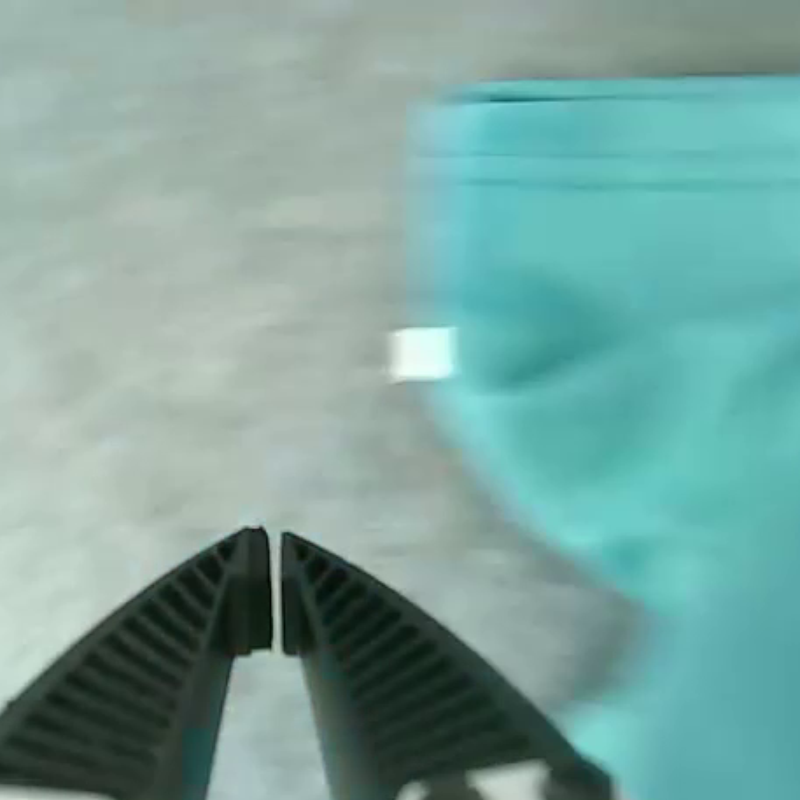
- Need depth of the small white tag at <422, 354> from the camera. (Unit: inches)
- 8.3 in
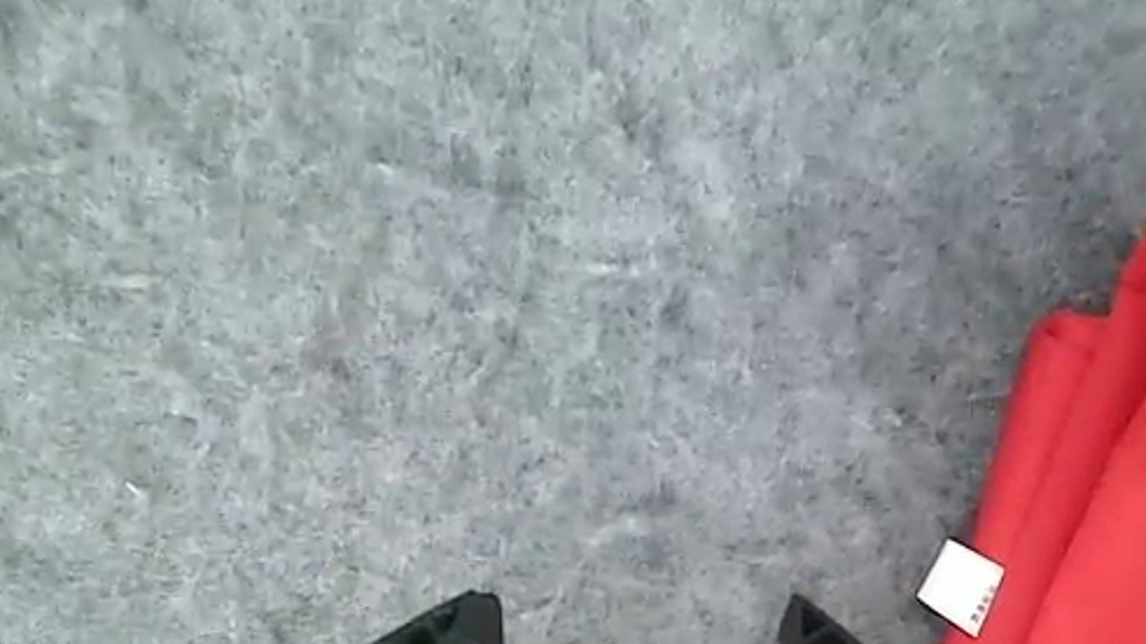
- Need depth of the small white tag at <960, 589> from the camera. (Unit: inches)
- 8.4 in
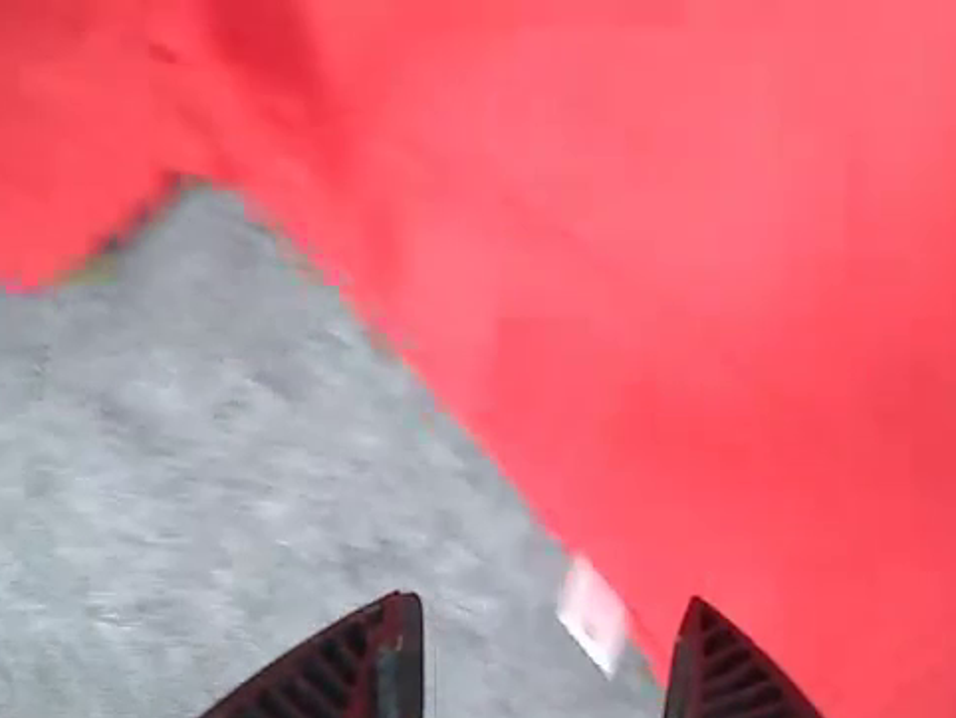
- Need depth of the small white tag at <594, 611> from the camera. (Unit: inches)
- 7.9 in
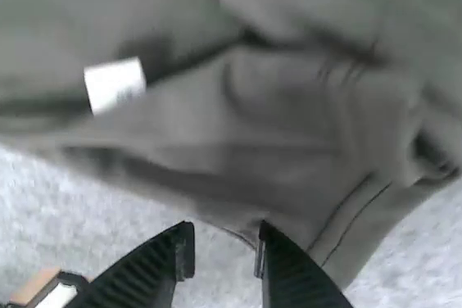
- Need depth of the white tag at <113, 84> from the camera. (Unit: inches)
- 5.3 in
